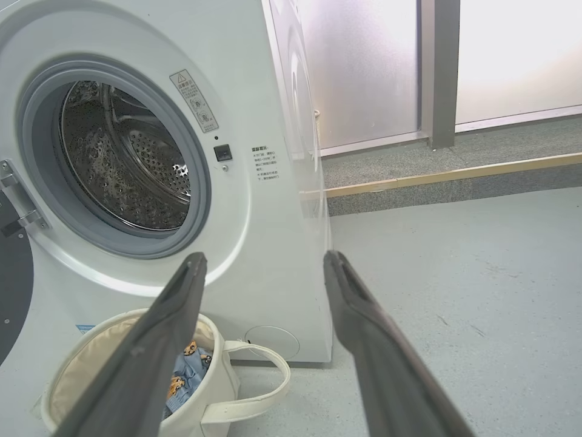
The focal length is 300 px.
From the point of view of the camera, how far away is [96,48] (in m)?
0.38

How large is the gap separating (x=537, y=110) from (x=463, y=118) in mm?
282

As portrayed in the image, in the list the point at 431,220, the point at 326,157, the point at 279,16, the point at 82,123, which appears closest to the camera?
the point at 279,16

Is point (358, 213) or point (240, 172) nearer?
point (240, 172)

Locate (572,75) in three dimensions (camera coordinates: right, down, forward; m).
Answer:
(1.089, -0.553, 1.183)

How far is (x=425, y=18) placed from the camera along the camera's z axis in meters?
1.11

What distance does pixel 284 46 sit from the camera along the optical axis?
1.391ft

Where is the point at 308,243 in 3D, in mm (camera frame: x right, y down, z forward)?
(28, 41, 481)

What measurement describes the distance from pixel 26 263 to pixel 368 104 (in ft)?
4.21

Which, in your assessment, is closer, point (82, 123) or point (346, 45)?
point (82, 123)

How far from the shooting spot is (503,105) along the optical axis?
1.26 m

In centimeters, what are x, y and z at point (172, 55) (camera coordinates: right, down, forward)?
(-15.2, -21.0, 36.9)

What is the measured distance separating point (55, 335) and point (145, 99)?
0.67 m

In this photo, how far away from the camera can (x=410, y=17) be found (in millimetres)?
1140

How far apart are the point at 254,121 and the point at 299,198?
0.13 meters

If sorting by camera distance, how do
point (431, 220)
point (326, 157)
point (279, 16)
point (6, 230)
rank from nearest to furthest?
point (279, 16) < point (6, 230) < point (431, 220) < point (326, 157)

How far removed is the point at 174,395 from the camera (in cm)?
44.7

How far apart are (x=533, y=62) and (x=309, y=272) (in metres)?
1.32

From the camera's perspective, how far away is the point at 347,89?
1.28 meters

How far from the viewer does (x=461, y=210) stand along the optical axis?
3.502ft

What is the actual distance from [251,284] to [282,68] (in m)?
0.35

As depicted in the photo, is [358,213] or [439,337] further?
[358,213]

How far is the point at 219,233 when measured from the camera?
1.664 feet
